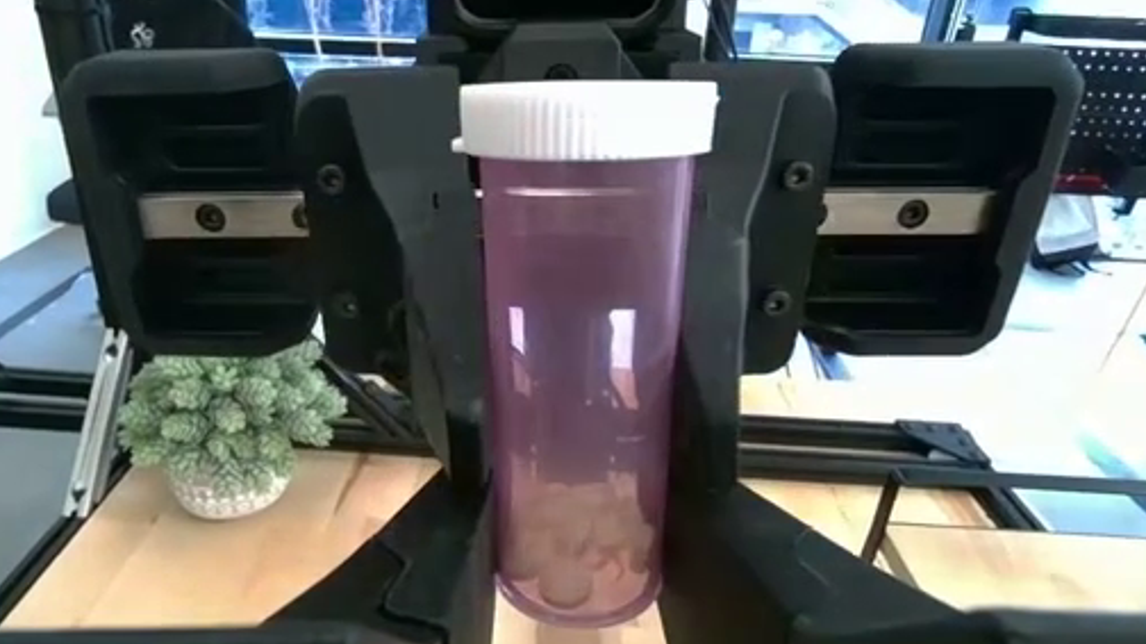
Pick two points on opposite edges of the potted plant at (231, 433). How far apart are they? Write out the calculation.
Physical span ≈ 14.1 cm
Edges: (124, 445), (327, 424)
Apparent span = √((327 - 124)² + (445 - 424)²) = 204 px
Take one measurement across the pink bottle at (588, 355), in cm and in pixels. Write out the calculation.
Physical span ≈ 6.5 cm
Edges: (588, 83), (588, 626)
Apparent span = 626 - 83 = 543 px
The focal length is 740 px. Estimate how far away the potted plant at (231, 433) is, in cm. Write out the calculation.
Distance = focal length × physical span / apparent span = 740 × 14.1 / 204 = 51.1 cm
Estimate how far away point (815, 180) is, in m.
0.132
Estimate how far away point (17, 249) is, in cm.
319.6
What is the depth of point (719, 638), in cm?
7.3
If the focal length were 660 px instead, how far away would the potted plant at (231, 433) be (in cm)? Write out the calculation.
Distance = focal length × physical span / apparent span = 660 × 14.1 / 204 = 45.6 cm
